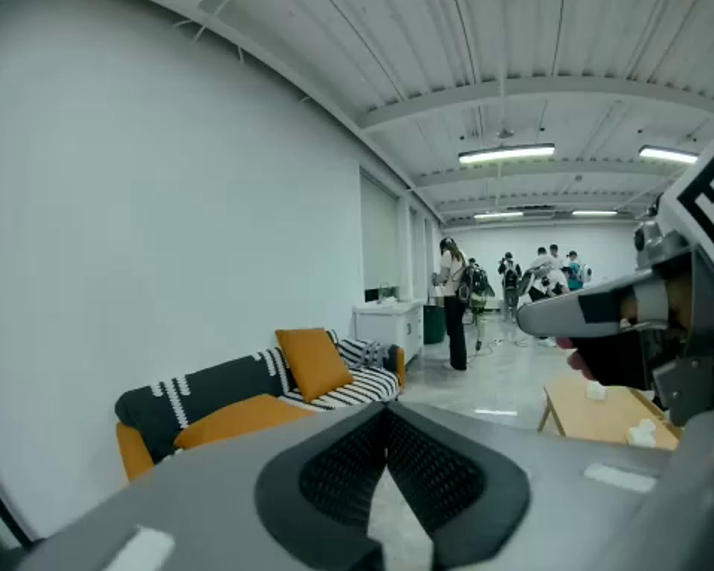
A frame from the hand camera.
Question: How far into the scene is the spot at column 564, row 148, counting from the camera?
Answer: about 204 centimeters

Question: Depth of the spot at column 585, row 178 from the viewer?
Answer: about 251 centimeters

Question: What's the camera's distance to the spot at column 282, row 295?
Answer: about 148 centimeters

